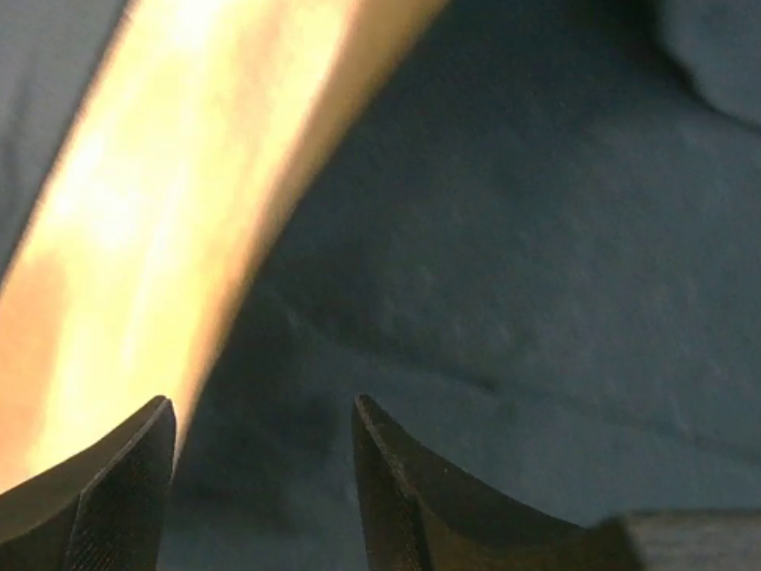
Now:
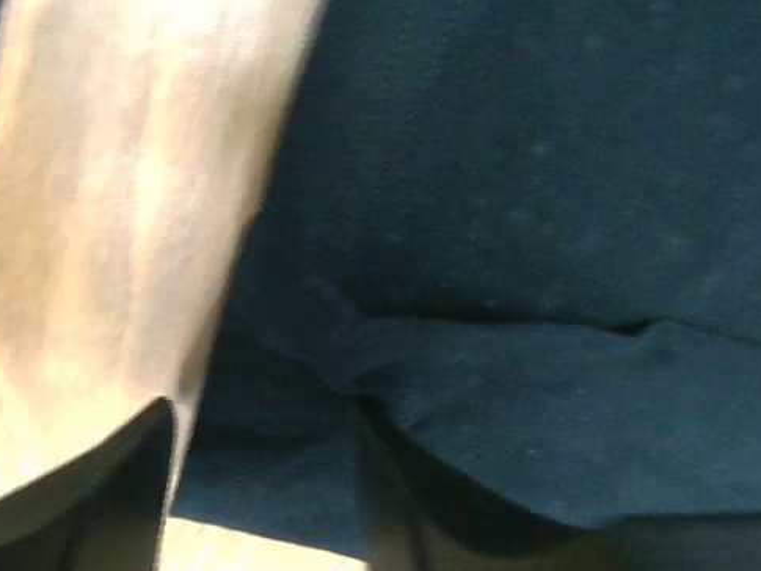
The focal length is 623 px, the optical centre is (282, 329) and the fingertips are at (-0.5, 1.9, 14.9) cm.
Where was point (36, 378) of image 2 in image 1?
[16, 463]
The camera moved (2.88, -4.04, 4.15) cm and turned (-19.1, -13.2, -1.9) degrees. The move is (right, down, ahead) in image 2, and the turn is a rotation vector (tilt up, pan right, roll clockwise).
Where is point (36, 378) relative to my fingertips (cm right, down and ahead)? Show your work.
Match in image 1: (16, 463)
Lens distortion: small
With the camera's turn undone = (16, 463) rotated by (19.1, 13.2, 1.9) degrees = (176, 244)
Shift in x = 176 - 36 = 140 px
Pixels from centre = 176 - 282 = -106 px
Depth = (focal length × move right - pixels from centre × move ahead) / shift = (623 × 2.88 - (-106) × 4.15) / 140 = (1794.24 - (-439.9)) / 140 = 2234.14 / 140 = 16.0 cm
Right of the camera = (x - centre x) × depth / focal length = (36 - 282) × 16.0 / 623 = -6.3 cm
Down from the camera = (y - centre y) × depth / focal length = (378 - 329) × 16.0 / 623 = 1.3 cm
From the fingertips = (right, down, depth) - fingertips = (-6.3, 1.3, 16.0) - (-0.5, 1.9, 14.9) = (-5.8, -0.6, 1.1) cm
Between the fingers? no
